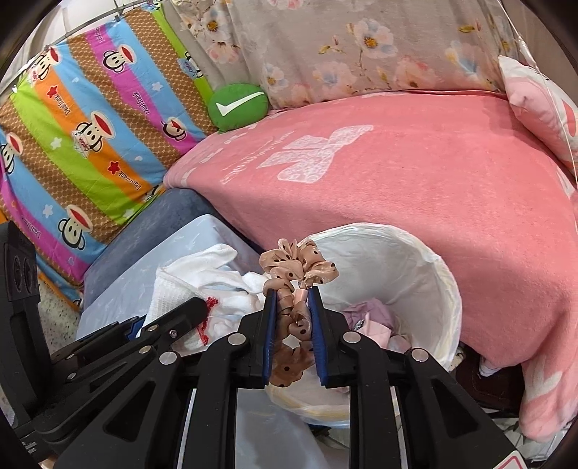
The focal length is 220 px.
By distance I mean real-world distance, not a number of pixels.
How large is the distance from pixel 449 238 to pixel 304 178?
0.272m

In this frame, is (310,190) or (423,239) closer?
(423,239)

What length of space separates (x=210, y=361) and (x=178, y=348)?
7.9 centimetres

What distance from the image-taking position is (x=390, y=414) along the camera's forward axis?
0.042 metres

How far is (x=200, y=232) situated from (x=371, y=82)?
32.82 inches

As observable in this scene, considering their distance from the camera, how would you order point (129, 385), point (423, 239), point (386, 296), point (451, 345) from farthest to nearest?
1. point (386, 296)
2. point (423, 239)
3. point (451, 345)
4. point (129, 385)

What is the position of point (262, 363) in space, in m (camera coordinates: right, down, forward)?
(-0.010, 0.041, 0.068)

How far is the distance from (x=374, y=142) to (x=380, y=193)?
189mm

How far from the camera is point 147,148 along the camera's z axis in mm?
895

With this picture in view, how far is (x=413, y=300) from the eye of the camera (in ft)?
0.977

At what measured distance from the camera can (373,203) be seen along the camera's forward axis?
0.291 meters

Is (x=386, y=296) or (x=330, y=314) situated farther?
(x=386, y=296)

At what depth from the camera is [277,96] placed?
1009 mm

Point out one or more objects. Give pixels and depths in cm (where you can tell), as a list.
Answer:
- cloth (195, 274): 15.7 cm
- pink blanket (415, 188): 27.8 cm
- striped monkey-print cover (90, 137)
- white-lined trash bin (444, 289): 19.4 cm
- tan dotted scrunchie (300, 267): 12.6 cm
- green cushion (237, 106): 105.3 cm

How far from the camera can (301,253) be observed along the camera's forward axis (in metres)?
0.133

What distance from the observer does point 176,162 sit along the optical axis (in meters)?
1.046

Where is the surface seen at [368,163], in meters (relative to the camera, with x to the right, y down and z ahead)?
(0.139, -0.141, 0.366)

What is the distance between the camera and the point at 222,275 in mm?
159
